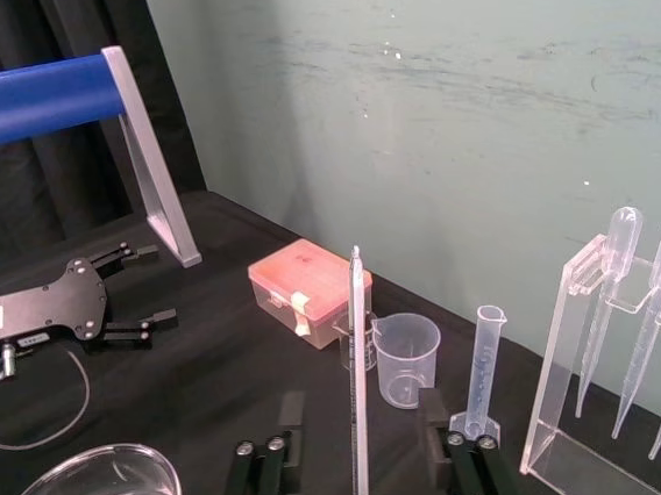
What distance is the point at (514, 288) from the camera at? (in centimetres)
76.1 centimetres

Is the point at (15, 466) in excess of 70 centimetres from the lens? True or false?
false

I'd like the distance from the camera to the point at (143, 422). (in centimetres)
41.8 centimetres

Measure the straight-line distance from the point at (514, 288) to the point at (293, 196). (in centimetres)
61.1 centimetres

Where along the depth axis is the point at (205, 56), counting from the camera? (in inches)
47.0 inches

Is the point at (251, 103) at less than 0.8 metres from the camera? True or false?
false

